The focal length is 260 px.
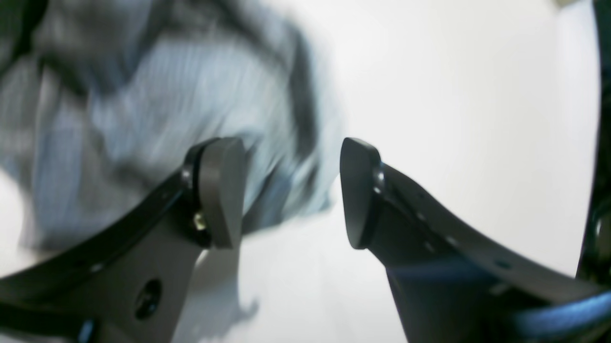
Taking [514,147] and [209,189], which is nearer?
[209,189]

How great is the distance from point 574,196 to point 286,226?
1.745 ft

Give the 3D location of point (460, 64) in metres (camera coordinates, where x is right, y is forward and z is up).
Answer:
(0.207, 0.349, 0.145)

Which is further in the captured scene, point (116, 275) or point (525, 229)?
point (525, 229)

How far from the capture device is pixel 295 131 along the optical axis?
24.1 centimetres

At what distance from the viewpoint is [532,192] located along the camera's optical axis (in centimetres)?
39.8

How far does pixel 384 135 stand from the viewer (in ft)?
0.941

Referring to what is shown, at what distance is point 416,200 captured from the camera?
73 millimetres

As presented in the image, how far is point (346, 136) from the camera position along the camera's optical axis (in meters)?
0.267

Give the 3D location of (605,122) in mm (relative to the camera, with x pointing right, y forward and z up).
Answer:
(622, 531, 104)

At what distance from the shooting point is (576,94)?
1.592ft

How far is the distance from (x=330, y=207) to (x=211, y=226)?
0.175 m

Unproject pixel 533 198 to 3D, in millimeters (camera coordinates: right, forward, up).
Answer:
(348, 397, -41)

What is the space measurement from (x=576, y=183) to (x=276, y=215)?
0.556 metres

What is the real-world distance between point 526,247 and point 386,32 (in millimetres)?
363

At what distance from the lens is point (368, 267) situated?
269mm

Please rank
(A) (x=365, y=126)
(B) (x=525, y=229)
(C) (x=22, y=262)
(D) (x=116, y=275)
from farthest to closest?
(B) (x=525, y=229), (A) (x=365, y=126), (C) (x=22, y=262), (D) (x=116, y=275)

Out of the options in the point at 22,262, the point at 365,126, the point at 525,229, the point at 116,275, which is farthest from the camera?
the point at 525,229

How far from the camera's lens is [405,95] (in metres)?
0.304

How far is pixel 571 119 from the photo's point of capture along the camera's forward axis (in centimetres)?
47.0

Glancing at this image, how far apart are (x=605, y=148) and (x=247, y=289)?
0.737 m

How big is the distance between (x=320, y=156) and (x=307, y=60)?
0.093 meters
